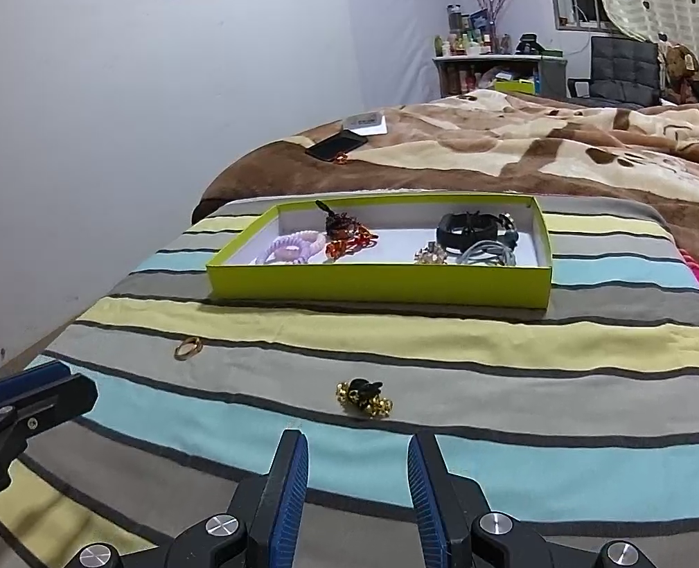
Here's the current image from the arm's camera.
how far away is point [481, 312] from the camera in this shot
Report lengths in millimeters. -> 285 millimeters
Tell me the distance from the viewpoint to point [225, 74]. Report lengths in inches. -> 62.2 inches
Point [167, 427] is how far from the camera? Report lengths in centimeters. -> 23.3 centimeters
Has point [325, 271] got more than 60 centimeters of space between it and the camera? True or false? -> False
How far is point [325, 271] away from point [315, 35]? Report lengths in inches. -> 76.1 inches
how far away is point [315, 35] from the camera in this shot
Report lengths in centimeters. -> 181.7 centimeters
